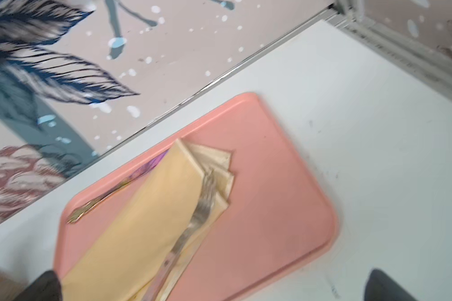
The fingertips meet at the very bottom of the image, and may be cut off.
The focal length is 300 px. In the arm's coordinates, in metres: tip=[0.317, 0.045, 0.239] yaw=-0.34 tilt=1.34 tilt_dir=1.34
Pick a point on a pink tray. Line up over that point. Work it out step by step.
Pink tray: pixel (274, 221)
Going straight down, the gripper lands: below the image
Offset right in the image ≈ -0.028 m
Offset up in the image ≈ 0.147 m
Image right, in the arm's axes = (cos(yaw), sin(yaw)) = (cos(-0.34), sin(-0.34)) = (0.943, -0.333)
Image up, in the arm's axes = (-sin(yaw), cos(yaw)) = (0.333, 0.943)
Move = offset right * image right + offset up * image up = -0.028 * (0.943, -0.333) + 0.147 * (0.333, 0.943) = (0.023, 0.148) m
Target = tip + move = (0.317, 0.045) + (0.023, 0.148) = (0.340, 0.193) m
Distance to move = sqrt(0.023^2 + 0.148^2) = 0.150 m
Lined up to begin with (within 0.02 m)? 0.150 >= 0.02, so no
